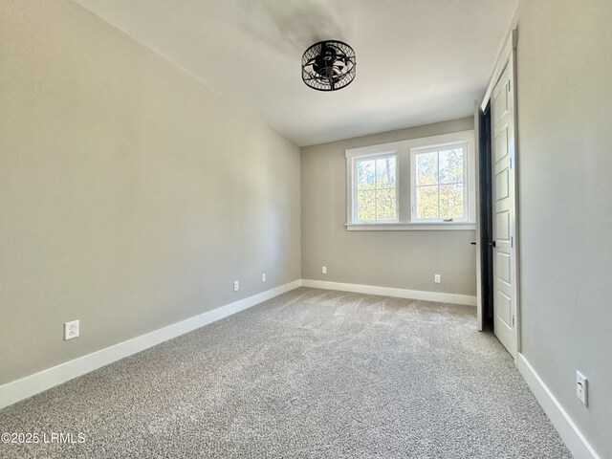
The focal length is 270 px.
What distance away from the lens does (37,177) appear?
5.39 ft

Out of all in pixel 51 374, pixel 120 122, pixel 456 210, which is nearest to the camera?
pixel 51 374

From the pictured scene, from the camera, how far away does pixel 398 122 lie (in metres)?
3.78

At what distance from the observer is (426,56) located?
2373 millimetres

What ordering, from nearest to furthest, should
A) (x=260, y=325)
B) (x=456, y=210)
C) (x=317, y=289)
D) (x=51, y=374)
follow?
(x=51, y=374) < (x=260, y=325) < (x=456, y=210) < (x=317, y=289)

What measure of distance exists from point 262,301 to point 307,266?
4.11 ft

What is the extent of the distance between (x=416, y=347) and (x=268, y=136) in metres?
3.22

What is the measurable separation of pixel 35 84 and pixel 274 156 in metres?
2.71

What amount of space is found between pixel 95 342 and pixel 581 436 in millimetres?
2742

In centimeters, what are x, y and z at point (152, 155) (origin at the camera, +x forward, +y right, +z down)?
(233, -132, -64)

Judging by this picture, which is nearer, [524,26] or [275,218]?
[524,26]

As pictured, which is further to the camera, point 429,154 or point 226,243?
point 429,154

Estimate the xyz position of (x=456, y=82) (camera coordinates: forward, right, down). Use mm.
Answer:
(2783, 1551, -1511)

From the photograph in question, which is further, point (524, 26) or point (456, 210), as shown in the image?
point (456, 210)

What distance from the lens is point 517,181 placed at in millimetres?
1852

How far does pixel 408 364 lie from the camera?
1.96 metres

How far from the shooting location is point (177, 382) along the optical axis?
1735 mm

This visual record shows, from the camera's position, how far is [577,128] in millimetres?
1147

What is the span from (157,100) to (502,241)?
3197 mm

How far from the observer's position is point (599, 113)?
100cm

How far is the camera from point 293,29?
2.02 m

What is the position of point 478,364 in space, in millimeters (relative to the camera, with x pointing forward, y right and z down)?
(1943, 1241, 973)

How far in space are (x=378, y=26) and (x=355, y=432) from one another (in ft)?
8.54
